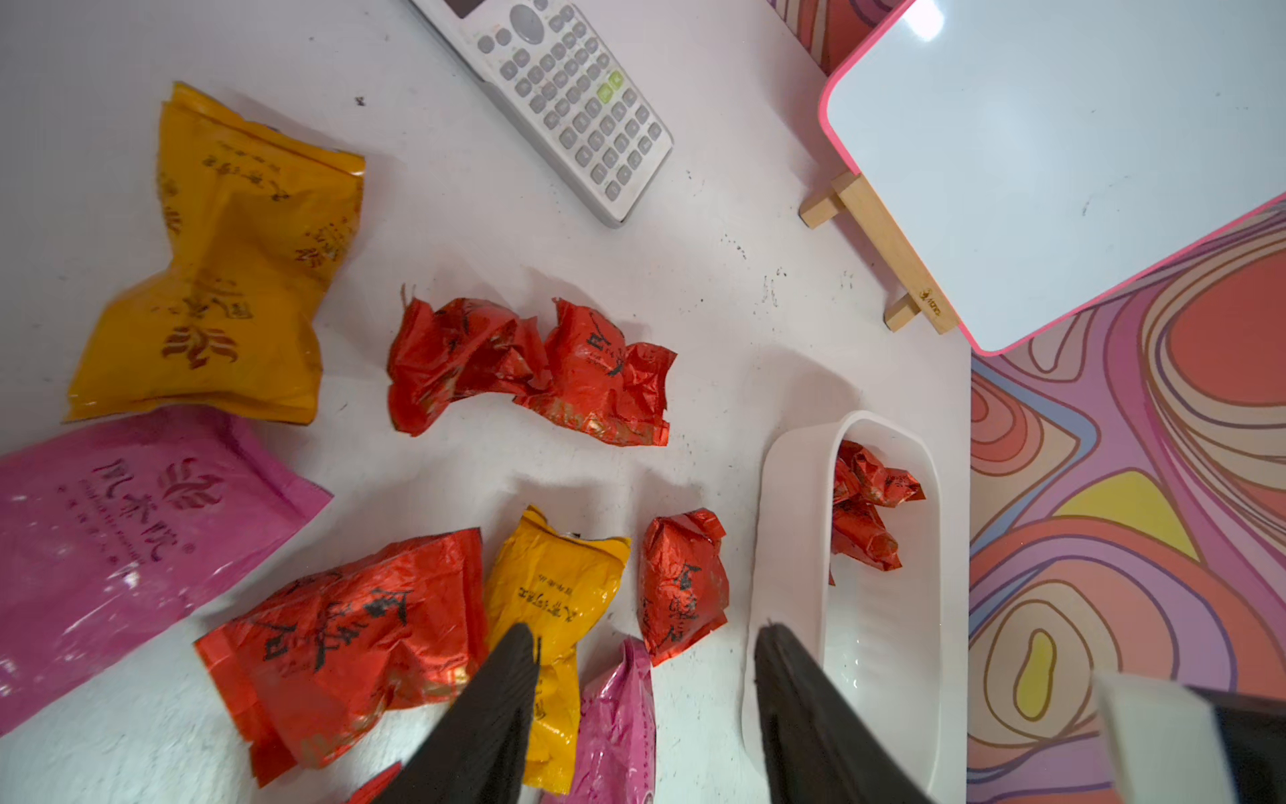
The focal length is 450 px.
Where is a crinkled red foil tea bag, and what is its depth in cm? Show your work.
Pixel: (368, 638)
Edges: (329, 571), (392, 708)
Size in pixels = √((392 − 329)² + (708 − 571)²) = 151 px
True size ≈ 5.1 cm
Depth = focal length × true size ÷ size in pixels = 450 × 5.1 ÷ 151 = 15.2 cm
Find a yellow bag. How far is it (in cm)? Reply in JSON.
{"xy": [207, 336], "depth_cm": 12.8}
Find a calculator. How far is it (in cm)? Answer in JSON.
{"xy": [546, 71], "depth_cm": 24.0}
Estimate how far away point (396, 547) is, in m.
0.17
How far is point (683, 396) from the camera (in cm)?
29.7
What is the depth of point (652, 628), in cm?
24.5
